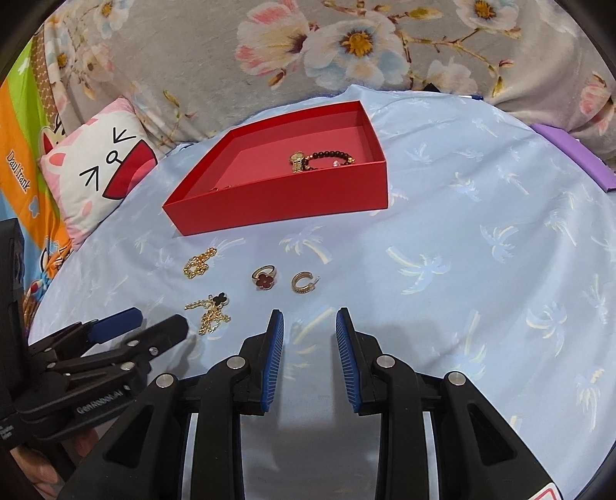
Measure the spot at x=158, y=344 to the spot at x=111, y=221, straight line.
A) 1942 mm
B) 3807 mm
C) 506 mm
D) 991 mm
C)
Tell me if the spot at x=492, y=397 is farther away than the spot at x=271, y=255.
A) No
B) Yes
A)
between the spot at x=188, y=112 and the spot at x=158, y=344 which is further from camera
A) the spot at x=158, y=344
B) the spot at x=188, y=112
B)
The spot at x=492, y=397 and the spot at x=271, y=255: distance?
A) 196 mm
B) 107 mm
A)
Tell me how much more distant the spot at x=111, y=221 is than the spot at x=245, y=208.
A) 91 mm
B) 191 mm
B)
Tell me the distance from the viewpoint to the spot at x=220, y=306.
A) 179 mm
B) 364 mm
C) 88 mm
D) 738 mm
A)
